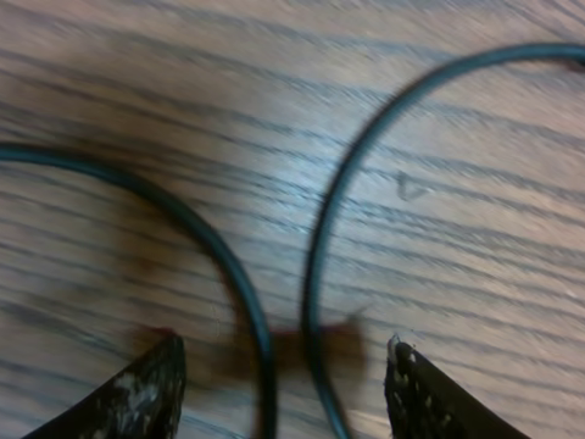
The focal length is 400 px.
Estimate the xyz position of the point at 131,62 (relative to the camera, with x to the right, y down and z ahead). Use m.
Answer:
(-0.037, -0.036, 0.091)

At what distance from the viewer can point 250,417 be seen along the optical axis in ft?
0.33

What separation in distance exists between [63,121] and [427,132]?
90mm

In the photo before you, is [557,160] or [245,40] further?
[557,160]

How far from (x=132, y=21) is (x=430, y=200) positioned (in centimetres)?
8.7

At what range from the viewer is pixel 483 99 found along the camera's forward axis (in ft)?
0.36

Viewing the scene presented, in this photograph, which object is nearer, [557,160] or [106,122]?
[106,122]

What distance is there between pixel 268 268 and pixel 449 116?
0.209 feet

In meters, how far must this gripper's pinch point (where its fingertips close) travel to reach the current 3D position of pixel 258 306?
0.01

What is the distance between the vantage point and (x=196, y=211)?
0.314 feet

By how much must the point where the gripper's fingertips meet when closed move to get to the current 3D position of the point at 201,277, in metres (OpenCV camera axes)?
(-0.021, -0.020, 0.002)

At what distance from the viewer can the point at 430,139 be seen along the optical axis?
0.11 meters

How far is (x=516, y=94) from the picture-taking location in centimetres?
11.2

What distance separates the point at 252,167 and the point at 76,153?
0.04 meters

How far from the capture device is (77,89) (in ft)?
0.29

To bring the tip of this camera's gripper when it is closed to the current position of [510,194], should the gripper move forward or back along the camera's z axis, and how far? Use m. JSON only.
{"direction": "forward", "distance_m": 0.018}

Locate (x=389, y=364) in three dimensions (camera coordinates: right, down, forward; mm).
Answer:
(23, 34, 93)

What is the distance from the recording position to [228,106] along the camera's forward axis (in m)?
0.10

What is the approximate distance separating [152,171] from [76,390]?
55 mm

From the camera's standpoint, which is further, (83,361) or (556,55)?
(556,55)

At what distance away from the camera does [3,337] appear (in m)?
0.09

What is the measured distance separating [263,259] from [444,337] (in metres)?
0.06

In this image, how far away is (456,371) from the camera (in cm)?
11.3

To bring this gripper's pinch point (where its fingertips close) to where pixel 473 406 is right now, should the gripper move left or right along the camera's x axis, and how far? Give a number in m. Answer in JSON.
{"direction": "right", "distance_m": 0.031}

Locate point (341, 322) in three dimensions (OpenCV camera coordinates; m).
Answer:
(0.013, 0.027, 0.105)
